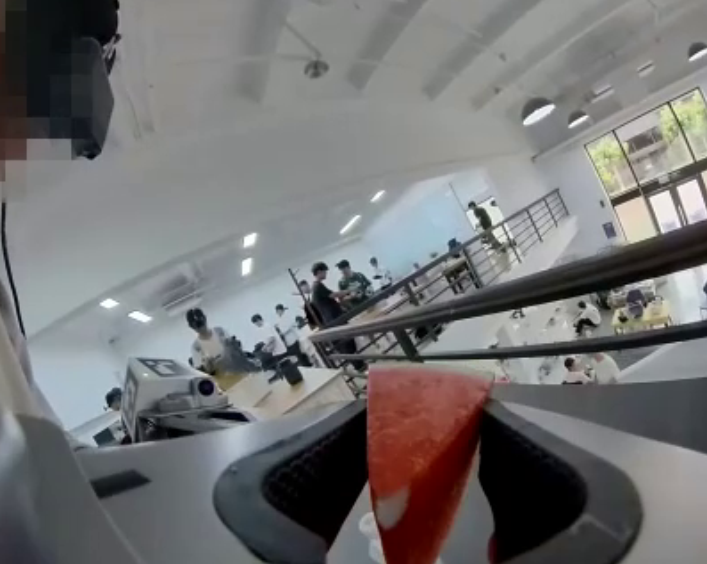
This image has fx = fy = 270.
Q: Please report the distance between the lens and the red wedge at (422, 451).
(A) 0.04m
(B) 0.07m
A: B
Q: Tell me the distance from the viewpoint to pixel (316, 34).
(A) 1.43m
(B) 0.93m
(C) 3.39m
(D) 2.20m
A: D
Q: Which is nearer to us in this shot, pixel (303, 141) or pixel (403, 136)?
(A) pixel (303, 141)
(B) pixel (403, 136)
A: A
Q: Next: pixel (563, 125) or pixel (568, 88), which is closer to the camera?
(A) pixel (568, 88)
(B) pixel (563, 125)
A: A
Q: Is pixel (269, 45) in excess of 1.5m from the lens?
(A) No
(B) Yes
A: B
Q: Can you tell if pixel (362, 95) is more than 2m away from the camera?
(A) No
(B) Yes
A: B
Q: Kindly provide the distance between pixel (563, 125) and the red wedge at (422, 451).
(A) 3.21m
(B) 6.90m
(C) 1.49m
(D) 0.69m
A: B
